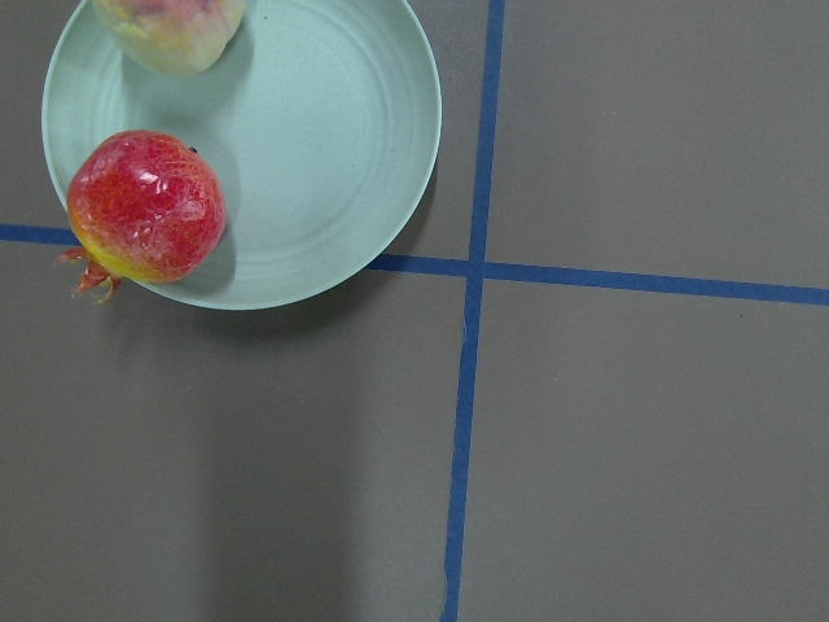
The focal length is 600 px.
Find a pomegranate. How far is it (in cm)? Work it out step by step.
Location: (145, 200)
Opposite edges: (71, 227), (220, 186)
Apparent size = sqrt((220 - 71)^2 + (227 - 186)^2) = 155 px
True size ≈ 7.6 cm
Depth = focal length * true size / apparent size = 600 * 7.6 / 155 = 29.4 cm
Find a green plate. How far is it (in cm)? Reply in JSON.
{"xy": [315, 115], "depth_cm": 37.1}
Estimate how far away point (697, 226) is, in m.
0.376
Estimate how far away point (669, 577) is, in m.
0.365
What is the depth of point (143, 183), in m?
0.294
